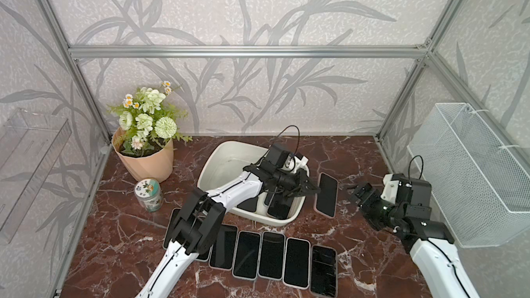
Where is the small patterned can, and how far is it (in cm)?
(148, 192), 95.0 cm
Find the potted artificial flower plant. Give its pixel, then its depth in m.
(143, 142), 0.951 m
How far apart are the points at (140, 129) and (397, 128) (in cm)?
100.4
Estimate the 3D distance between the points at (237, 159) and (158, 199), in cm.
34.3
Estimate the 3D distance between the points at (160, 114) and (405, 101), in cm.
91.2
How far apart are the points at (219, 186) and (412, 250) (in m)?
0.42
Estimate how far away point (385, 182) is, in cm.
76.5
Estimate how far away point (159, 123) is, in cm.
86.1
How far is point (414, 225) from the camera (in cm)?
56.7
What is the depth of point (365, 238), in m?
0.94
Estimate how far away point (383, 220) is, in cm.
68.4
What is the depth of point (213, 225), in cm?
62.7
